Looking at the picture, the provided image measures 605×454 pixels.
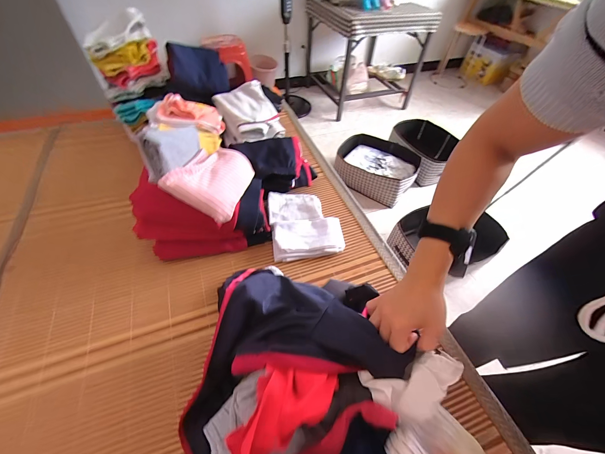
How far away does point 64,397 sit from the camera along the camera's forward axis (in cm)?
46.2

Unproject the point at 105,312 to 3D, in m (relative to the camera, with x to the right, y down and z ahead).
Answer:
(-0.424, 0.184, 0.563)

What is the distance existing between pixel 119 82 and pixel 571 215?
1.661 metres

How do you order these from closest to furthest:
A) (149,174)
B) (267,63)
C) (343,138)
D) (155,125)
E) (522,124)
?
(522,124) → (149,174) → (155,125) → (343,138) → (267,63)

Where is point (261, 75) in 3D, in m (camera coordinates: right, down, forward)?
(-0.353, -1.297, 2.239)

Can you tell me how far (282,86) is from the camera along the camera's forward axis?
2.440 meters

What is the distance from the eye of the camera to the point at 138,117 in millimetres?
901

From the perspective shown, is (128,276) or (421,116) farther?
(421,116)

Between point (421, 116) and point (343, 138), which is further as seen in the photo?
point (421, 116)

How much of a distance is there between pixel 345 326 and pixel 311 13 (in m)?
2.394

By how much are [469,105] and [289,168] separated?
2.308m

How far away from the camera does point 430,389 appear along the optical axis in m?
0.316

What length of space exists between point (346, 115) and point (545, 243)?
1.583 meters

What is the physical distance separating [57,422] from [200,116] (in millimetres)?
772

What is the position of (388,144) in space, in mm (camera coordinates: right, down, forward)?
(512, -489, 1548)

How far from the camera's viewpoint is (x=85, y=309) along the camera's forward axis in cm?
56.7

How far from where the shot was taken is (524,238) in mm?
1112

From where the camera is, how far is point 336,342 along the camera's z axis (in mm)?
342

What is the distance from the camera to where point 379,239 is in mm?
722

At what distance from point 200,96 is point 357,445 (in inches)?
42.04

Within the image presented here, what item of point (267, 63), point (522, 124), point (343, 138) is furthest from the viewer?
point (267, 63)

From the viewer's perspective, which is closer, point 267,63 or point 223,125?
point 223,125

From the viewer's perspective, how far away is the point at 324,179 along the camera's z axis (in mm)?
859
